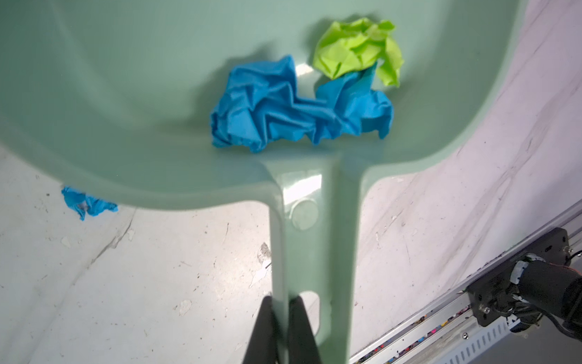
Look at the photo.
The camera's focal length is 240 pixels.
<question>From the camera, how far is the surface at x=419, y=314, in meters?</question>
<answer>I'd say 0.355 meters.</answer>
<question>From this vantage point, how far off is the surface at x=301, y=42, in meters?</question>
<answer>I'd estimate 0.078 meters.</answer>
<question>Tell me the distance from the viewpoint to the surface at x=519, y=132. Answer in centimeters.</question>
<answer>About 35.7 centimeters.</answer>
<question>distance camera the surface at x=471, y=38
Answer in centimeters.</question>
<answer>8.3 centimeters.</answer>
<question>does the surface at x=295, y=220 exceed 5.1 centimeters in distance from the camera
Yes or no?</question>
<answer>yes</answer>
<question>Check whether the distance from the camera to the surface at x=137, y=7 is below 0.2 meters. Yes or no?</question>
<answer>yes</answer>
